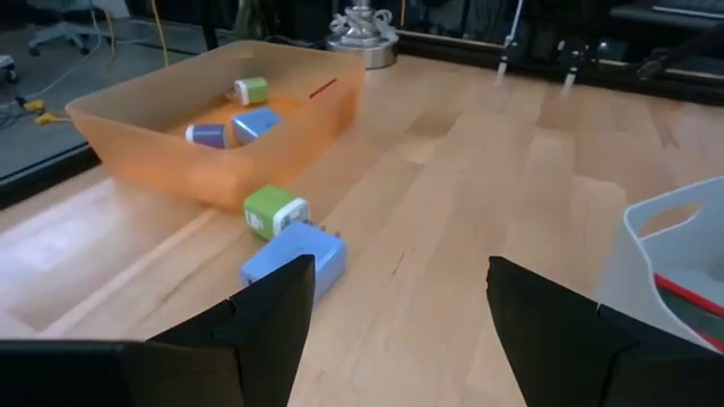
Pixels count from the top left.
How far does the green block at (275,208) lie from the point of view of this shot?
26.6cm
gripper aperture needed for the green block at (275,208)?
4.3cm
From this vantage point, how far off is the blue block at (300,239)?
24.9cm
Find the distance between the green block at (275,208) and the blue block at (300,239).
3.5cm
